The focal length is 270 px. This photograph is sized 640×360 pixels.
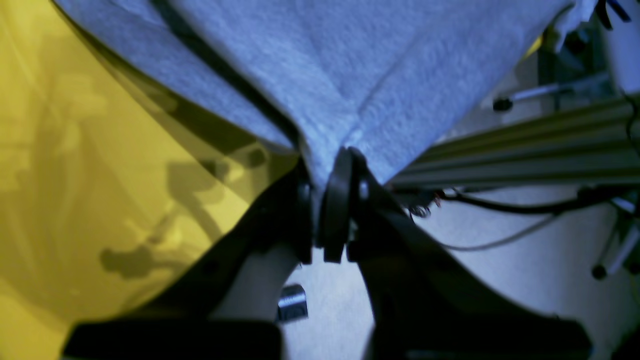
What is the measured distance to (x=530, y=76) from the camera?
1.405 m

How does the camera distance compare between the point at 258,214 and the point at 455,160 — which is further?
the point at 455,160

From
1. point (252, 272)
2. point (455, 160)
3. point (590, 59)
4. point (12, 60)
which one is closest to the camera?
point (252, 272)

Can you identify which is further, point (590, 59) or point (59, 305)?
point (590, 59)

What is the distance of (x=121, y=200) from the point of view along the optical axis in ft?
0.659

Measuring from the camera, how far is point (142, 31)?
0.558 ft

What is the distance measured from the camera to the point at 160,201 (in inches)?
8.15

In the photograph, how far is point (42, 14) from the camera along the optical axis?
7.43 inches

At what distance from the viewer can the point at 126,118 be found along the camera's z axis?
0.659 ft

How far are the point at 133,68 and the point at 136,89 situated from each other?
0.016 meters

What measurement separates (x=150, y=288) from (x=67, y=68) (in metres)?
0.171

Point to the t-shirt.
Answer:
(350, 65)

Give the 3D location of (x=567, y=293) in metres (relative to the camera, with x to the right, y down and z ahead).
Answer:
(1.365, 0.624, 1.507)

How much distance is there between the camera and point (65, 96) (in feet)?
0.631

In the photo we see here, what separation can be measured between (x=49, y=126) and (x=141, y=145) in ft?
0.200

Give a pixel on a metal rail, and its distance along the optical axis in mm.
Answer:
[525,155], 300 mm

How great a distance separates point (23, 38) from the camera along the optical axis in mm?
186

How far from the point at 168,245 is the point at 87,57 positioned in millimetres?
149

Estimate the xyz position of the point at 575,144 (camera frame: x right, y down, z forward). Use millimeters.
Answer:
(237, -37, 254)
